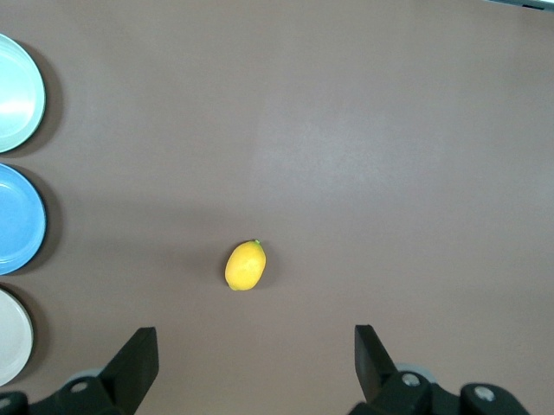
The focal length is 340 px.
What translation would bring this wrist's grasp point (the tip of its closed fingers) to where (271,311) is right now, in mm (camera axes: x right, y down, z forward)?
(-4, 130, 454)

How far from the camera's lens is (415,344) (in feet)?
2.072

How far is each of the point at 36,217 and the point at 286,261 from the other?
441mm

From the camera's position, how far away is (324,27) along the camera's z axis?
56.9cm

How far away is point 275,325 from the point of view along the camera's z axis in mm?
621

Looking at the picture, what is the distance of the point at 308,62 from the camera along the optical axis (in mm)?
574

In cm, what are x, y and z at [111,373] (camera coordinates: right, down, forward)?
(-5.7, 5.6, 11.4)

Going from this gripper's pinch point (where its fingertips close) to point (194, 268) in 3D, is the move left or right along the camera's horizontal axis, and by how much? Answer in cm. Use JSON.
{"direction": "left", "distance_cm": 14.3}

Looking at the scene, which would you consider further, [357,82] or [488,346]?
[488,346]

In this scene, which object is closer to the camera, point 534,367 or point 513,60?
point 513,60

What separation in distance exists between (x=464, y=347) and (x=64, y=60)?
35.04 inches

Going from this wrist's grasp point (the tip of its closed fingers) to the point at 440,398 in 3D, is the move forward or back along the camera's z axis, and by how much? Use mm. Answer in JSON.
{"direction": "back", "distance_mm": 63}

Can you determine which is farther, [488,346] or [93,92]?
[488,346]

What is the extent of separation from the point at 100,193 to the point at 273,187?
306mm

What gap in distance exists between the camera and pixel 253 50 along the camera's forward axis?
1.870ft

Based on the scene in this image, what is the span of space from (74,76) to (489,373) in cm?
93.7

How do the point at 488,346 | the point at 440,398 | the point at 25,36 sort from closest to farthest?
the point at 440,398, the point at 25,36, the point at 488,346

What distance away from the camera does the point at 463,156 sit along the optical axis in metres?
0.598

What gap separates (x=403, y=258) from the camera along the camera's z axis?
2.014ft

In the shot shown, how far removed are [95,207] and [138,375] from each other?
54.0 centimetres

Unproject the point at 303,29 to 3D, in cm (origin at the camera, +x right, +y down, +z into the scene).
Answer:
(4.1, -30.6, 56.9)

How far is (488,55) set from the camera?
1.905 feet

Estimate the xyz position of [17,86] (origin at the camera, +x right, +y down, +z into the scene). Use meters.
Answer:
(-0.434, -0.203, 0.551)

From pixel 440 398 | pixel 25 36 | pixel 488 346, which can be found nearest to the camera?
pixel 440 398

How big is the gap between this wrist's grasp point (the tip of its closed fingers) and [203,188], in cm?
45.5

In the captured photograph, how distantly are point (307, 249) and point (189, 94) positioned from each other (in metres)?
0.342

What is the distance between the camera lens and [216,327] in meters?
0.618
